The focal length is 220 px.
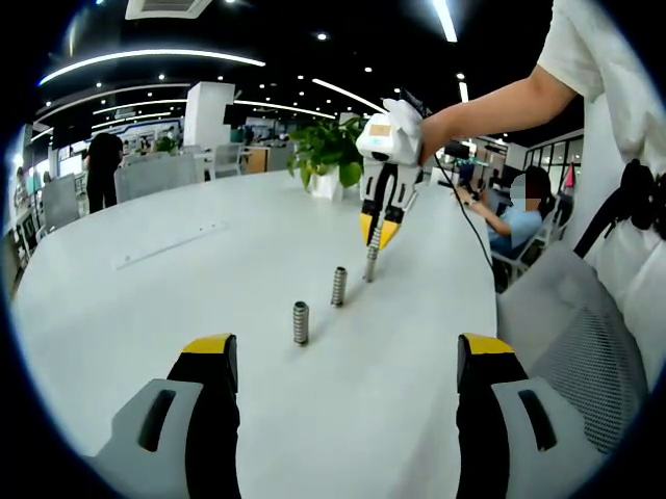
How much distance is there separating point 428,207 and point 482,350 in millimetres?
878

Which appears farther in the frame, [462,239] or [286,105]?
[286,105]

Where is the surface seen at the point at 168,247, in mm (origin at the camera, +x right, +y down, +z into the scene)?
(-359, 10, 351)

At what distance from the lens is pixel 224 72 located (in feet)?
11.729

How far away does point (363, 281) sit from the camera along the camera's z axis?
1.162 ft

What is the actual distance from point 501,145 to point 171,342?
6.742 m

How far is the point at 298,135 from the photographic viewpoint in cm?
77.2

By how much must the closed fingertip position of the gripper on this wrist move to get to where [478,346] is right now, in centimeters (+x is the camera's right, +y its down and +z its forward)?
(6.2, -0.8, -3.2)

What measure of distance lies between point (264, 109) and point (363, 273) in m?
6.776

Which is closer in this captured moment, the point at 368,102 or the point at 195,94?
the point at 195,94

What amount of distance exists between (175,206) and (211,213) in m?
0.192

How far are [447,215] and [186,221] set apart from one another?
0.904 metres

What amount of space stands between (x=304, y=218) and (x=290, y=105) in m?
6.555

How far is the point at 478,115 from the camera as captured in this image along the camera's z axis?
238 mm

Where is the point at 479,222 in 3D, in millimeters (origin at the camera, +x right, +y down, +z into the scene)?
(575, -86, 799)

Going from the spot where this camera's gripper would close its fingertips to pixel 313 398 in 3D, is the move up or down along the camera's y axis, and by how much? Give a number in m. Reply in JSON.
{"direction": "down", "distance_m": 0.086}

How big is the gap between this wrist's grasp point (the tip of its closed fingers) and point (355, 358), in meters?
0.122

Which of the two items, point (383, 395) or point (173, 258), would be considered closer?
point (383, 395)

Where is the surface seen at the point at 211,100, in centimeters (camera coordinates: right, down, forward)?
(-332.9, -365.2, 401.2)

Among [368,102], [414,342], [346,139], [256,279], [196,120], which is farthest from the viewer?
[368,102]

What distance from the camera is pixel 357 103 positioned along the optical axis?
5.442 metres

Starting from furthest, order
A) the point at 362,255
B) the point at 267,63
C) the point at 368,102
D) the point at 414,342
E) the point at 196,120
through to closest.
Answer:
the point at 368,102
the point at 196,120
the point at 267,63
the point at 362,255
the point at 414,342

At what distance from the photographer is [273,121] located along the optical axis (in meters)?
5.603

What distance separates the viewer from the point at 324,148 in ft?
2.190

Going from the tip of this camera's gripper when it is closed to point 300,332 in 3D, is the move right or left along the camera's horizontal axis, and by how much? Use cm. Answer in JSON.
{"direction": "left", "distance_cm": 4.7}

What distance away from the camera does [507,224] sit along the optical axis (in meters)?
0.833

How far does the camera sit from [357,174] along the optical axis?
68.8 cm
